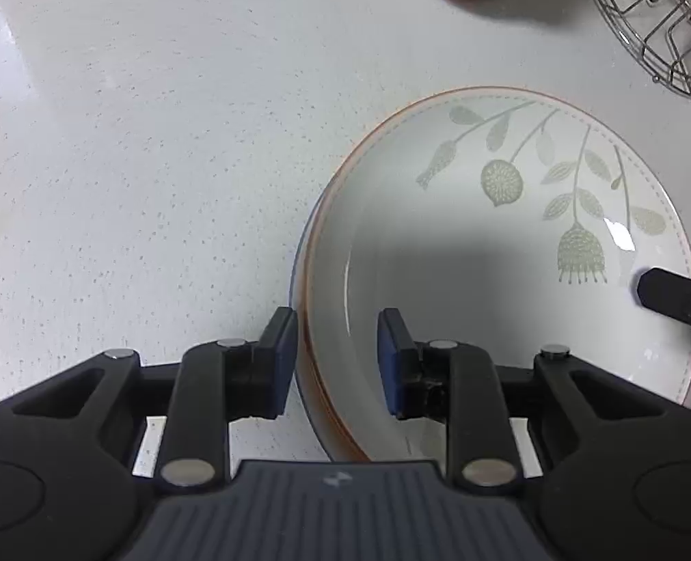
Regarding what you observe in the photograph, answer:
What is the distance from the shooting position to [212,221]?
224 millimetres

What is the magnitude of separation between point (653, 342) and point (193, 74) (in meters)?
0.261

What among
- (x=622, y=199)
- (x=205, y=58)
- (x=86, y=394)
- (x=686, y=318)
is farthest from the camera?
(x=205, y=58)

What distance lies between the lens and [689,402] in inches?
10.85

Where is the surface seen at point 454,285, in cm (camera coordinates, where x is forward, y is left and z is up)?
(22.0, -4.7, -0.3)

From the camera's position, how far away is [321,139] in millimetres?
247

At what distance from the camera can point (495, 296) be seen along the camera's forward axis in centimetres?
22.4

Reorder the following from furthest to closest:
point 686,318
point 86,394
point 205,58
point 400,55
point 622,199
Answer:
1. point 400,55
2. point 205,58
3. point 622,199
4. point 686,318
5. point 86,394

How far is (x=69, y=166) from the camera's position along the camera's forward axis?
0.692 ft

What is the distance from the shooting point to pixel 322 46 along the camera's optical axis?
0.259 metres

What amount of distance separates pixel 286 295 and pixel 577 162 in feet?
0.483

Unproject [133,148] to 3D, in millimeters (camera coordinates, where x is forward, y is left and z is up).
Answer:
(221, 100, 59)

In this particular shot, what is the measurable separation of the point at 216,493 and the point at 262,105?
216 mm

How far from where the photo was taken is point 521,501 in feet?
0.198

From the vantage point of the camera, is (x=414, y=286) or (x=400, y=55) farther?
(x=400, y=55)

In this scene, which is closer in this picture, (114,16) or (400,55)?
(114,16)

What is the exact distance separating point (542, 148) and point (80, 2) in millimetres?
256

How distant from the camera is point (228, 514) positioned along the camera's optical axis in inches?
2.21

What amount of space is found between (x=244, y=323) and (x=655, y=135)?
31.3cm

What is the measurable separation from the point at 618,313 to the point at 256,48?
0.743ft

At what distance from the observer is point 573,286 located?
0.739 ft

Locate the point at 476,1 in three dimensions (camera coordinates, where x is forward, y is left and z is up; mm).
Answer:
(298, -89, 183)

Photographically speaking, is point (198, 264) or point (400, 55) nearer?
point (198, 264)
